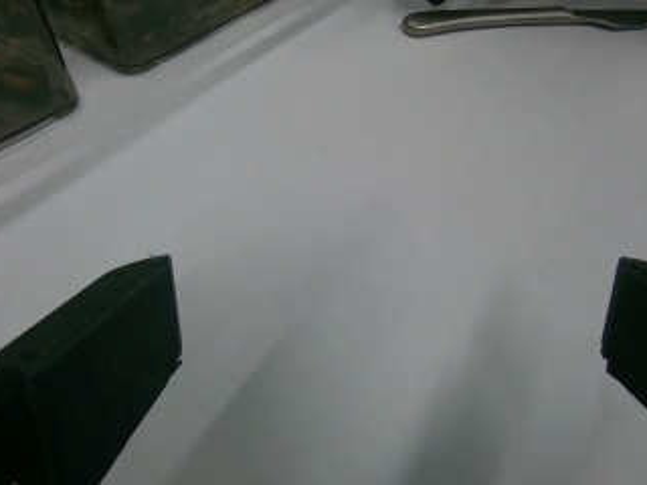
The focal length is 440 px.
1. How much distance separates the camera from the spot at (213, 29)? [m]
0.220 m
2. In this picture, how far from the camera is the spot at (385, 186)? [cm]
16.5 cm
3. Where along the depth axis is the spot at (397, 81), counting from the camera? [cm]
21.0 cm
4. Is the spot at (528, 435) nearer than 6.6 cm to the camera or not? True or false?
false
